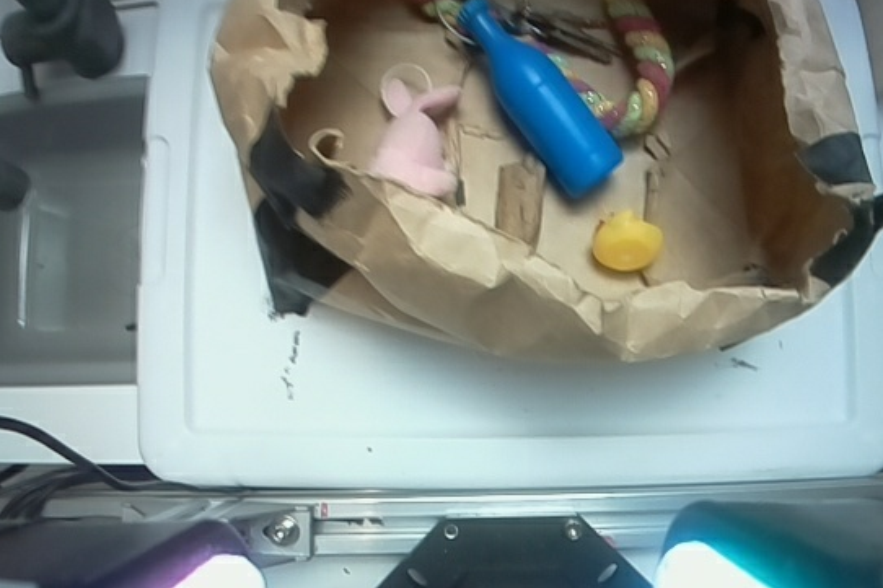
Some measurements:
What distance separates the chip from the camera? Answer: 276 mm
i wonder if the bottle is wider than 20 mm Answer: yes
Could you tell me how far apart the chip near (522, 199) and the bottle near (540, 95) really are? Answer: 50 mm
Sanity check: how long is the bottle really? Answer: 111 mm
i need the depth for the bottle Answer: 258 mm
